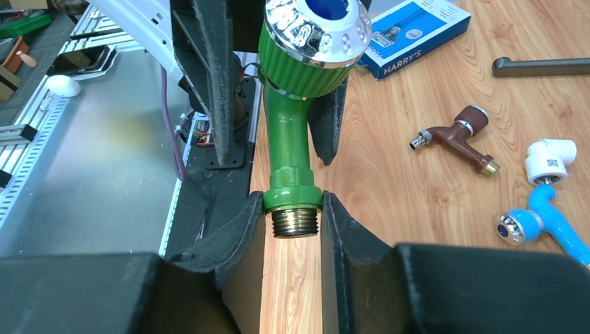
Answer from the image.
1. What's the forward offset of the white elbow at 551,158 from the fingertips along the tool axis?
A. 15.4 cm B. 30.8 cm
A. 15.4 cm
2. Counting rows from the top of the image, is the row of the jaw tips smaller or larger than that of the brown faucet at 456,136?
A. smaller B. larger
B. larger
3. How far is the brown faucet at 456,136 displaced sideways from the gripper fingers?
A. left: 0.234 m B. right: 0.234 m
B. right: 0.234 m
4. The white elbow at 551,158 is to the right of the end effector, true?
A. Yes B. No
A. Yes
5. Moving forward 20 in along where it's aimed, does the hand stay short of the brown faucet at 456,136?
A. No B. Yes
A. No
